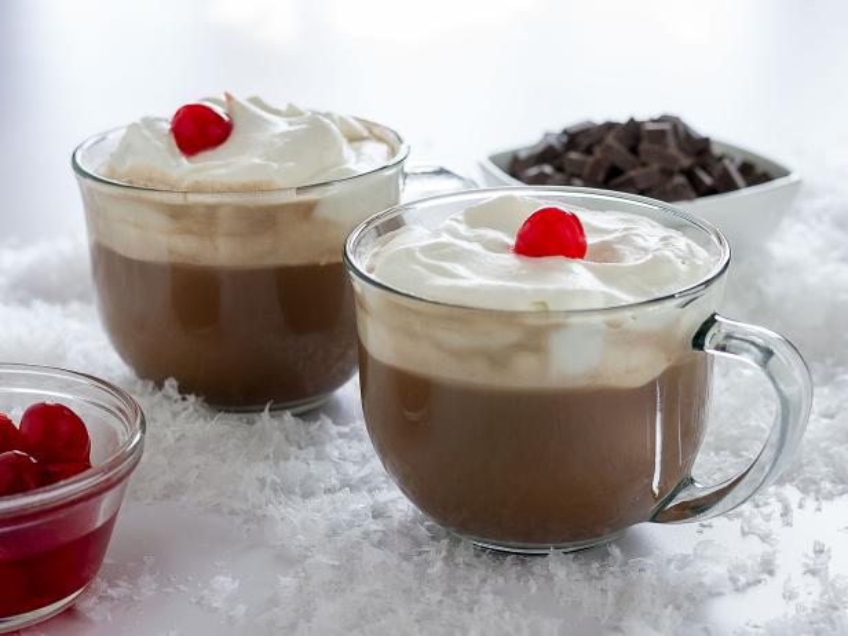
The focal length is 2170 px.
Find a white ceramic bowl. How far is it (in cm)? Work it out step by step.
Location: (716, 209)
Endpoints: (482, 171), (790, 207)
Apparent size = sqrt((790 - 482)^2 + (207 - 171)^2) = 310 px
Physical size: about 11.6 cm
Depth = focal length * physical size / apparent size = 2170 * 11.6 / 310 = 81.2 cm
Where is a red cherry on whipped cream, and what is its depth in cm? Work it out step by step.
Location: (551, 234)
Endpoints: (515, 236), (585, 234)
Apparent size = sqrt((585 - 515)^2 + (236 - 234)^2) = 70 px
Physical size: about 1.8 cm
Depth = focal length * physical size / apparent size = 2170 * 1.8 / 70 = 55.8 cm
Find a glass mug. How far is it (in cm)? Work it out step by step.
Location: (559, 394)
Endpoints: (361, 377), (803, 419)
Apparent size = sqrt((803 - 361)^2 + (419 - 377)^2) = 444 px
Physical size: about 11.5 cm
Depth = focal length * physical size / apparent size = 2170 * 11.5 / 444 = 56.2 cm
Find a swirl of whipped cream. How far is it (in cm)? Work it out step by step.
Location: (538, 280)
Endpoints: (371, 258), (715, 263)
Apparent size = sqrt((715 - 371)^2 + (263 - 258)^2) = 344 px
Physical size: about 9.0 cm
Depth = focal length * physical size / apparent size = 2170 * 9.0 / 344 = 56.8 cm
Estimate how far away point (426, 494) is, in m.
0.576
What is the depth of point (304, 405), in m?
0.680
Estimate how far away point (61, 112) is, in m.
1.020
